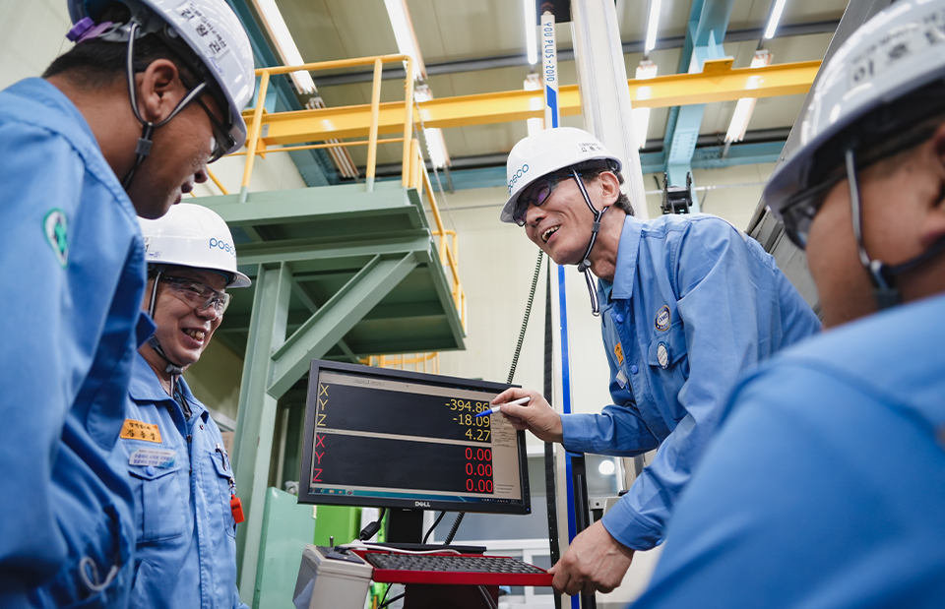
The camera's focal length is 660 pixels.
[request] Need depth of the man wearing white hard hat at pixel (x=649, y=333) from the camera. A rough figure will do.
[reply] Looks like 132 centimetres.
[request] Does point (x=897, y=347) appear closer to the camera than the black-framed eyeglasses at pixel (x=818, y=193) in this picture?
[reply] yes
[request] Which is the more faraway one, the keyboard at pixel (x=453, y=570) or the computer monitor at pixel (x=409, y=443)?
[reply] Farther: the computer monitor
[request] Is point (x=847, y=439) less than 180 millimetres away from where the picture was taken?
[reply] no
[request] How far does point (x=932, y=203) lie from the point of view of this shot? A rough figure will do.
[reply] About 52 centimetres from the camera.
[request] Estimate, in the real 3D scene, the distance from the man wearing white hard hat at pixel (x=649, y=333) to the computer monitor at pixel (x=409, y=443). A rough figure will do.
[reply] Roughly 57 centimetres in a straight line.
